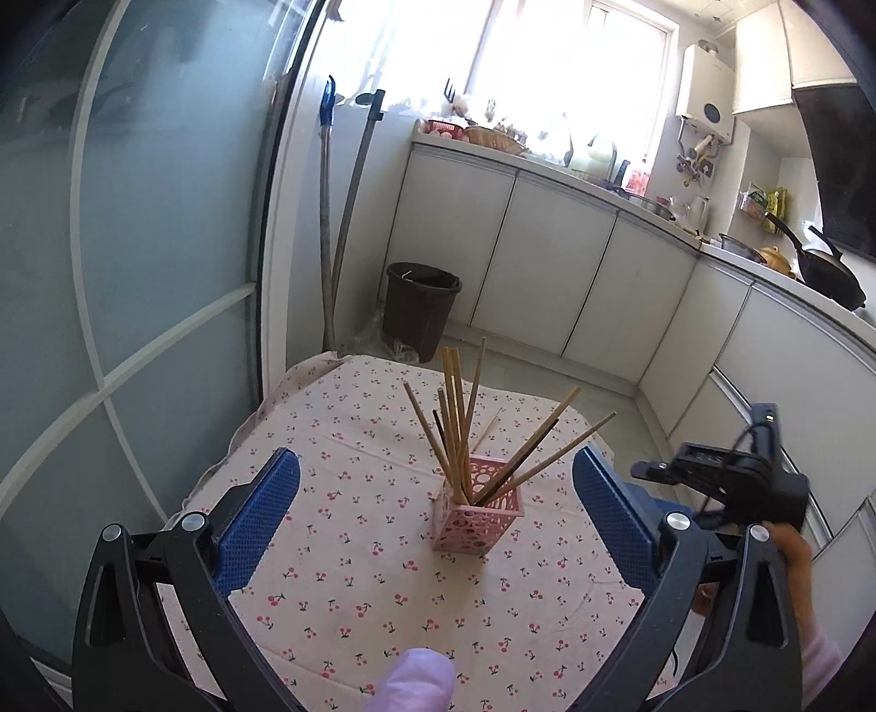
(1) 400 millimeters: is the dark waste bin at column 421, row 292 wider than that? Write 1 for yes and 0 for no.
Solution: 0
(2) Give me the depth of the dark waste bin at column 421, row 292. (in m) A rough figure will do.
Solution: 1.03 meters
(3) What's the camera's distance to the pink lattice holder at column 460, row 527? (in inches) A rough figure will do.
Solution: 13 inches
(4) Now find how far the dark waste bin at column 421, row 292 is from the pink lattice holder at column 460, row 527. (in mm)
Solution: 809 millimeters
